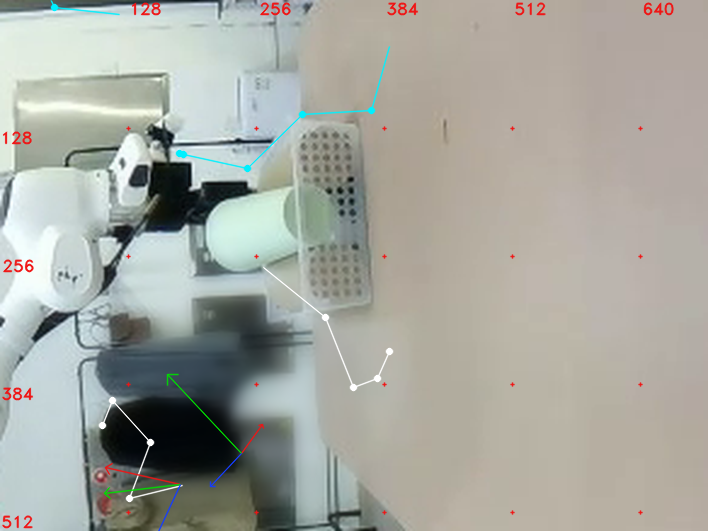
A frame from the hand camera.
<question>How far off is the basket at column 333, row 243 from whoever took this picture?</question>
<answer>Around 872 millimetres.</answer>
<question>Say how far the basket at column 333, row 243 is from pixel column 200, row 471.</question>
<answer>Around 3511 millimetres.</answer>
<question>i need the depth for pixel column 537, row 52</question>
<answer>Around 503 millimetres.</answer>
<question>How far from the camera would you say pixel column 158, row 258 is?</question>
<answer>Around 4172 millimetres.</answer>
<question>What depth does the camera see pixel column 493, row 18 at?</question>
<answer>Around 555 millimetres.</answer>
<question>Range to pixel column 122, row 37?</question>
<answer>Around 4139 millimetres.</answer>
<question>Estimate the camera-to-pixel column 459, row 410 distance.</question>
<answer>Around 662 millimetres.</answer>
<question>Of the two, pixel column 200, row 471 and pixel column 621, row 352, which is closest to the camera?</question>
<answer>Pixel column 621, row 352.</answer>
